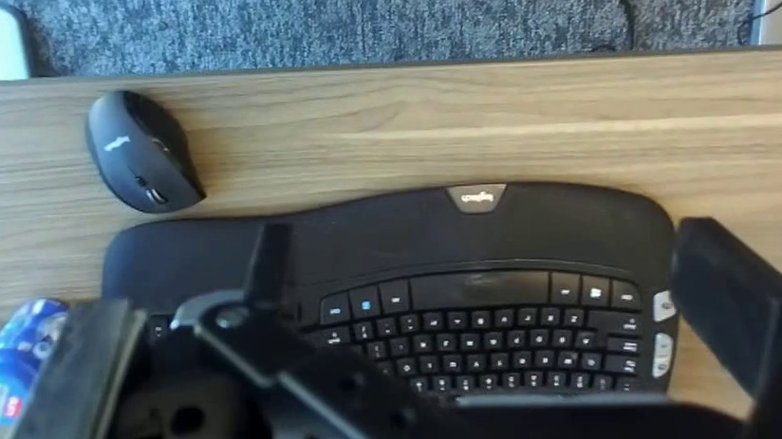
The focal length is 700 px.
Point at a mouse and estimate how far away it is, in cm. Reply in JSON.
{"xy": [137, 137], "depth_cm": 50.4}
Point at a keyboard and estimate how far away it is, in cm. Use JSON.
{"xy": [487, 285], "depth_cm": 54.5}
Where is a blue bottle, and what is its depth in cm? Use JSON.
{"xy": [6, 371], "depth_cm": 50.5}
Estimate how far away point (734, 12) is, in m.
1.24
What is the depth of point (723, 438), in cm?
8.8
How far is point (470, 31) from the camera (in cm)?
125.2
